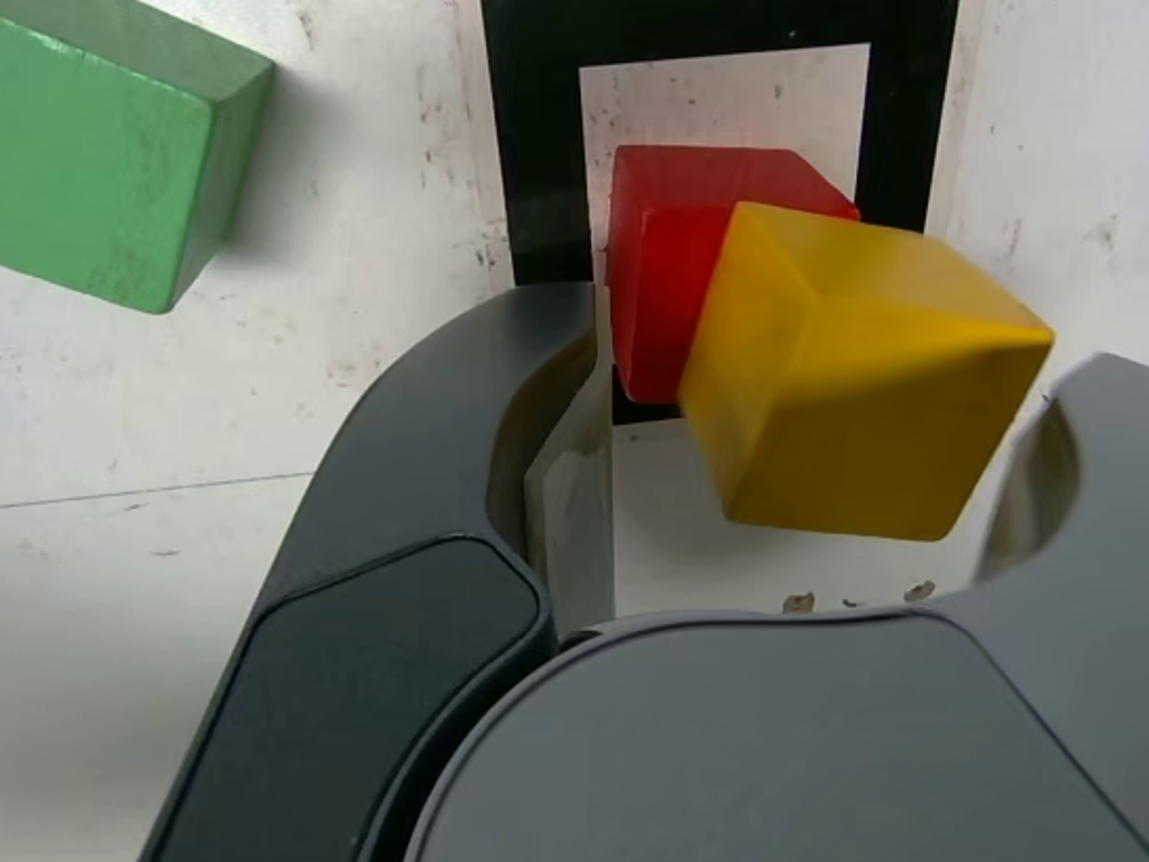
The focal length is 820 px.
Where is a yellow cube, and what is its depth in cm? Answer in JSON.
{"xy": [861, 373], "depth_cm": 11.9}
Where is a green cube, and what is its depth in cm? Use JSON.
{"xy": [89, 122], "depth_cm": 12.6}
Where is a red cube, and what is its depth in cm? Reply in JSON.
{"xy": [674, 194], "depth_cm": 15.1}
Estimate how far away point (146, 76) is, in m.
0.125
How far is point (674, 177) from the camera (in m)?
0.160
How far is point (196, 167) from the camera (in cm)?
13.1
